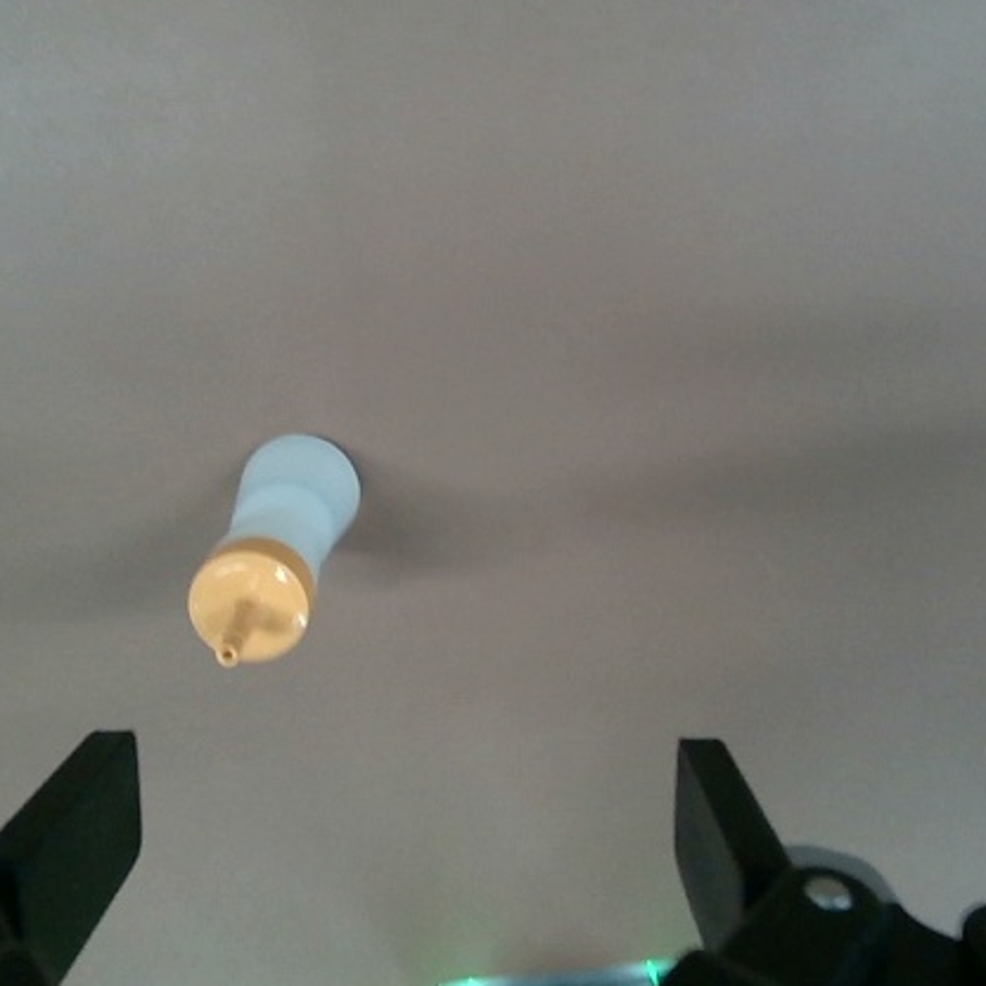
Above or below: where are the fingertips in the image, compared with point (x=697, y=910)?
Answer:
above
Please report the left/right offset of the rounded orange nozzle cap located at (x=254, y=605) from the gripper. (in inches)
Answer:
3.3 in left
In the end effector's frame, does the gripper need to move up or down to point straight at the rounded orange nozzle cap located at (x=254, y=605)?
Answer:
down
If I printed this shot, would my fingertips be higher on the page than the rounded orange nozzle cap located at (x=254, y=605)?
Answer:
no
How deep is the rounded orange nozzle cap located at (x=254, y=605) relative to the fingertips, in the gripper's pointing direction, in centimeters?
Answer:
approx. 23.8 cm
